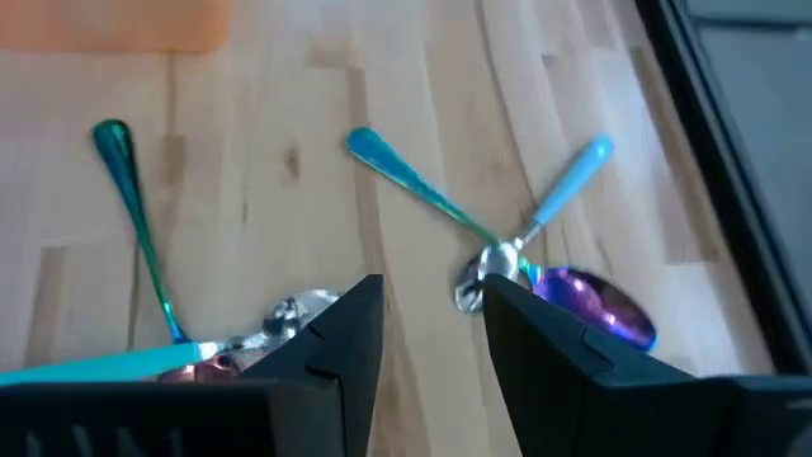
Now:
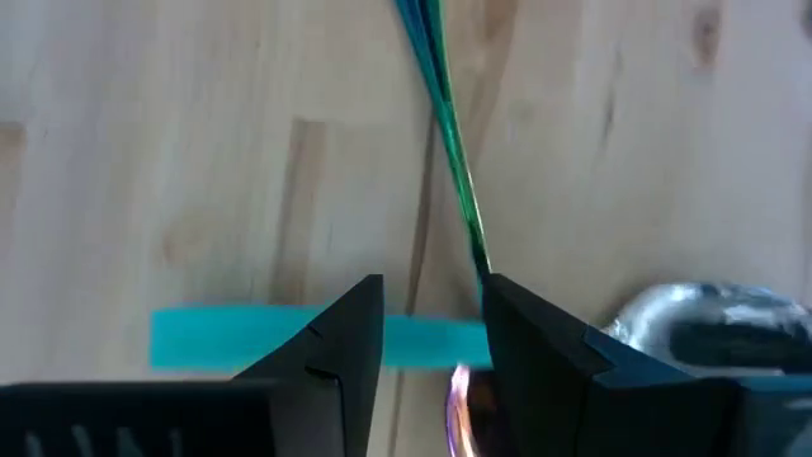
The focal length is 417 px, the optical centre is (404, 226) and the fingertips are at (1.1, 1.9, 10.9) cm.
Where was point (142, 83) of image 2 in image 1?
out of view
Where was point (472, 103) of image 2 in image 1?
[164, 219]
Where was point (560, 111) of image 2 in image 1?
[216, 216]
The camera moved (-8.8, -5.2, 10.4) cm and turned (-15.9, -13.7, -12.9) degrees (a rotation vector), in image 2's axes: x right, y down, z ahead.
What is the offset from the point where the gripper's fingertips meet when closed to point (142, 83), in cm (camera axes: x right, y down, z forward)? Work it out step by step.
Match in image 1: out of view, so can't triangulate
Depth by eye ~ 13.6 cm
Right of the camera ~ -8.7 cm
Down from the camera ~ -4.8 cm
From the fingertips = (right, down, depth) - fingertips = (-8.7, -4.8, 13.6) - (1.1, 1.9, 10.9) = (-9.8, -6.7, 2.7) cm
Between the fingers? no
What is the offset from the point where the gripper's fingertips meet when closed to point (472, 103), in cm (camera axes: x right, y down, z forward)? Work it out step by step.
Match in image 1: (164, 219)
Lens distortion: small
Corrected for the turn = (164, 219) rotated by (15.9, 13.7, 12.9) degrees = (293, 65)
Disparity in x = 293 - 472 = -179 px
Pixels from centre = 293 - 404 = -111 px
Depth = (focal length * move right - pixels from centre * move ahead) / disparity = (417 * (-8.8) - (-111) * 10.4) / (-179) = (-3669.6 - (-1154.4)) / (-179) = -2515.2 / (-179) = 14.1 cm
Right of the camera = (x - centre x) * depth / focal length = (472 - 404) * 14.1 / 417 = 2.3 cm
Down from the camera = (y - centre y) * depth / focal length = (103 - 226) * 14.1 / 417 = -4.2 cm
From the fingertips = (right, down, depth) - fingertips = (2.3, -4.2, 14.1) - (1.1, 1.9, 10.9) = (1.2, -6.1, 3.2) cm
Between the fingers? no
